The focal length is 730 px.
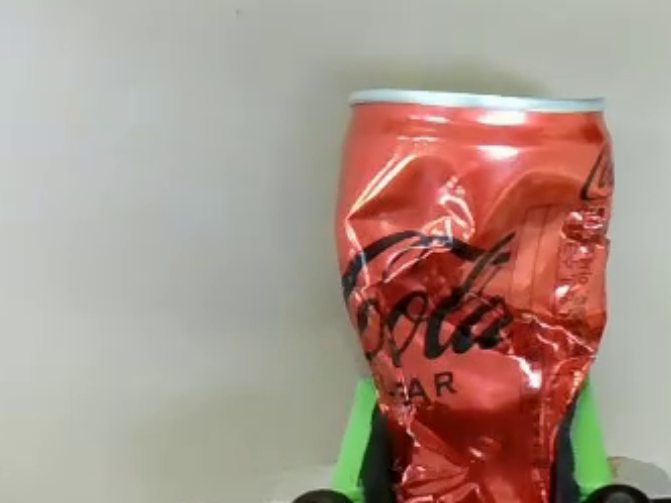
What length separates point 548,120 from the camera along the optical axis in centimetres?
12.1

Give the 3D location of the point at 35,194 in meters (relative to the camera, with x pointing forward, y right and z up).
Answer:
(0.162, -0.070, 0.013)

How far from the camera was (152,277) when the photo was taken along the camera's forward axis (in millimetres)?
165

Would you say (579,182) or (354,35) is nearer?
(579,182)

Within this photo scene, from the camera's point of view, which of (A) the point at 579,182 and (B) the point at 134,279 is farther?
(B) the point at 134,279

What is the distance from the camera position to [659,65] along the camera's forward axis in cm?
16.4

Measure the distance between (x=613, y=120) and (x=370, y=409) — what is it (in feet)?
0.30

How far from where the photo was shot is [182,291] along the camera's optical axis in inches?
6.54

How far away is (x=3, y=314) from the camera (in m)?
0.17

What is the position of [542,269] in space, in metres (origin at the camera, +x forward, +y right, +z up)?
(0.125, 0.036, -0.003)

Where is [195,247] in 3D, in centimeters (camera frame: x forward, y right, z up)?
(16.5, -3.2, 0.1)

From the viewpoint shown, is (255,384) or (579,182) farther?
(255,384)

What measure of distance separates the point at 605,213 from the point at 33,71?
0.422 ft

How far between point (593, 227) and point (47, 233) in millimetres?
119

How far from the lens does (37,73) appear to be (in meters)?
0.16

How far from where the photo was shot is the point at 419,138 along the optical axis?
125mm

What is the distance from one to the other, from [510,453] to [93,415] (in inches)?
3.89

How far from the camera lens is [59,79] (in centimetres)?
15.9

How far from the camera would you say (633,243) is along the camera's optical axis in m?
0.17

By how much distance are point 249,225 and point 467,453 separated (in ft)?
0.23

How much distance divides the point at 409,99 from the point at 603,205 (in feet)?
0.13
